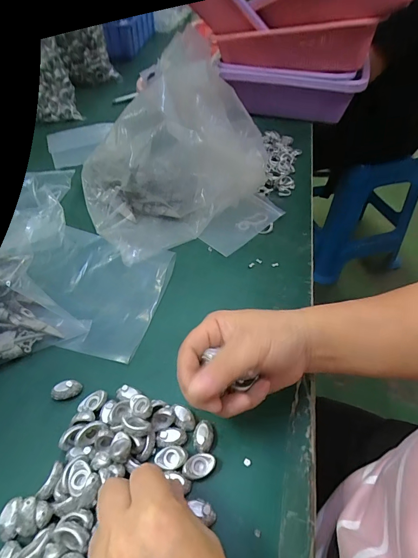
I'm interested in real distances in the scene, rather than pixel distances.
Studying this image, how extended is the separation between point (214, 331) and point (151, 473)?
0.344 ft

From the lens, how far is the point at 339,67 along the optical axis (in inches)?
27.88

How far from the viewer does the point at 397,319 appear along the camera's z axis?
0.899 ft

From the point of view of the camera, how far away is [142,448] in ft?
0.91

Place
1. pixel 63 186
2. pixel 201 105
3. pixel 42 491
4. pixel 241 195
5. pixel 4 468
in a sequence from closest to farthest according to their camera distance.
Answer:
pixel 42 491 < pixel 4 468 < pixel 201 105 < pixel 241 195 < pixel 63 186

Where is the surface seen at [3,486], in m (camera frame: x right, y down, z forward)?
(-0.167, 0.168, 0.275)

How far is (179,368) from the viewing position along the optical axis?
25.0cm

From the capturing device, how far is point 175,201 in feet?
1.60

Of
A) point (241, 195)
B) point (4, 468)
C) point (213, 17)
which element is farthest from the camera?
point (213, 17)

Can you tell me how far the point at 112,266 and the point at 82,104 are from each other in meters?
0.52

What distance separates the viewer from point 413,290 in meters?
0.30

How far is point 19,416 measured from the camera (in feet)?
1.02

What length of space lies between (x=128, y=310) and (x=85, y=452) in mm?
152

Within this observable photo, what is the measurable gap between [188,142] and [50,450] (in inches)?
13.68

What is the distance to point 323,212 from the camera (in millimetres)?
1184

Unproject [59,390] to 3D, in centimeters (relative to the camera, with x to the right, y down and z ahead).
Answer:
(-13.9, 10.3, 31.4)

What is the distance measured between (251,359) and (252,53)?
0.64 meters

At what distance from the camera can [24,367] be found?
339 millimetres

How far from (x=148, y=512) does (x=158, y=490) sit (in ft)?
0.05

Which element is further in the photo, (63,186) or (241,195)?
(63,186)

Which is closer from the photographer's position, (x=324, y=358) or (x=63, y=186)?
(x=324, y=358)

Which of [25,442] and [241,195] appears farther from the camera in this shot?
[241,195]

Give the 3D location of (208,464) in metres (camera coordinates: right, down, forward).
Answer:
(-0.001, 0.149, 0.274)
